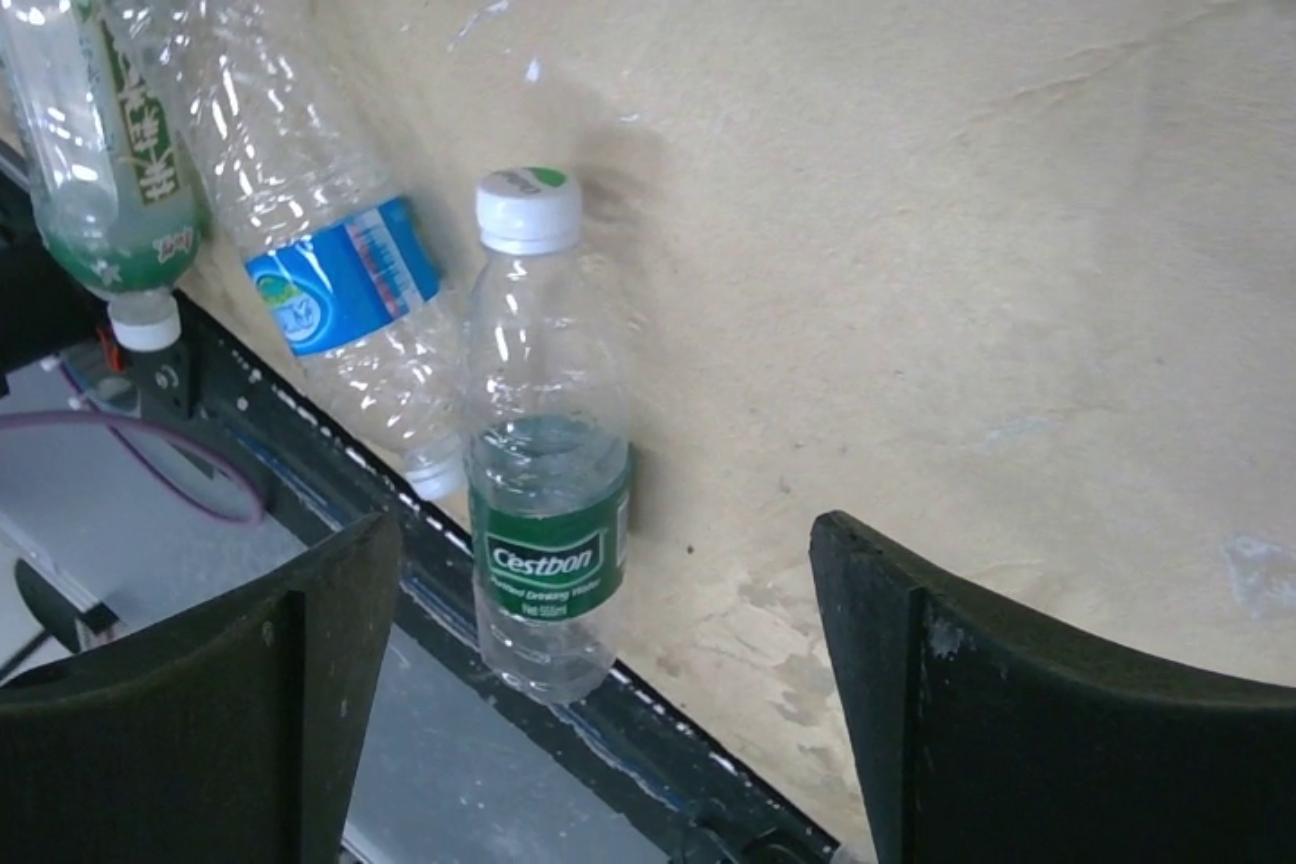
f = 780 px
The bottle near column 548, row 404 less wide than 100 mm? yes
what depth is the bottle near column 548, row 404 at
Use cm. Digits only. 26.3
